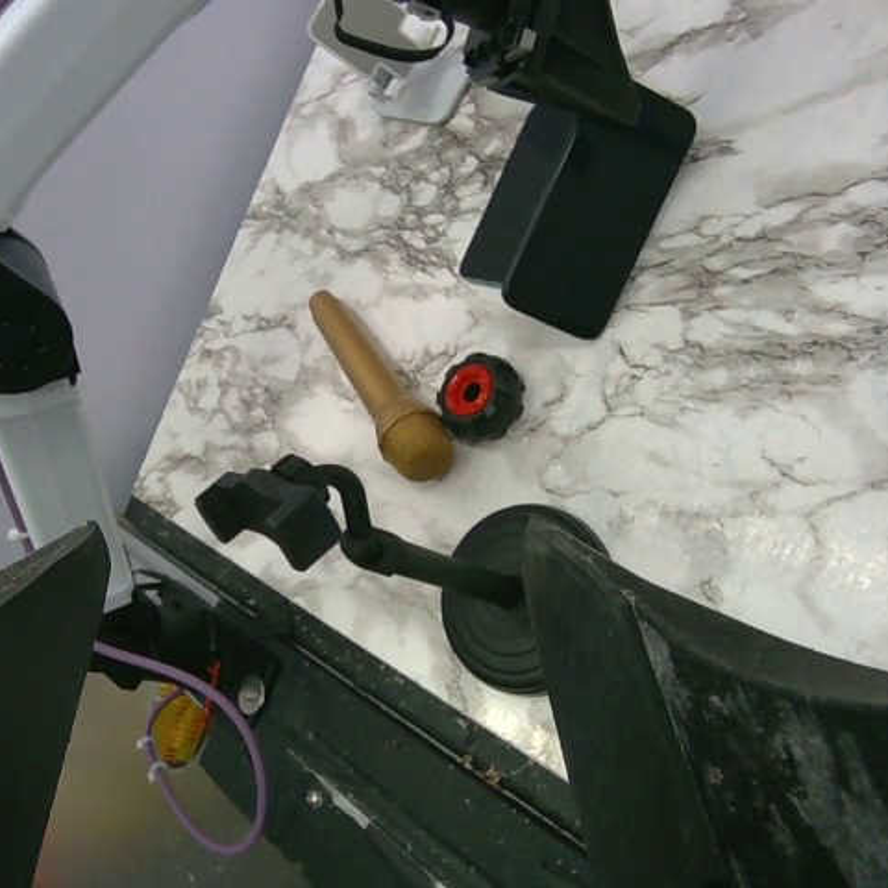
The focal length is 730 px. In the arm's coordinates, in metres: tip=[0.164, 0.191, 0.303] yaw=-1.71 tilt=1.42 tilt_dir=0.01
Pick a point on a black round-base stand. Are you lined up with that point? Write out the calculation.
Black round-base stand: at (493, 637)
Where the gripper would land, going straight down: (763, 696)
Error right in the picture ≈ -0.132 m
Error up in the picture ≈ 0.048 m
Picture right, in the arm's axes = (cos(yaw), sin(yaw)) = (cos(-1.71), sin(-1.71)) = (-0.139, -0.990)
Picture up, in the arm's axes = (-sin(yaw), cos(yaw)) = (0.990, -0.139)
Move = error right * picture right + error up * picture up = -0.132 * (-0.139, -0.990) + 0.048 * (0.990, -0.139) = (0.066, 0.124) m
Target = tip + move = (0.164, 0.191) + (0.066, 0.124) = (0.230, 0.315) m
Distance to move = sqrt(0.066^2 + 0.124^2) = 0.140 m
Lined up (within 0.02 m)? 0.140 >= 0.02, so no
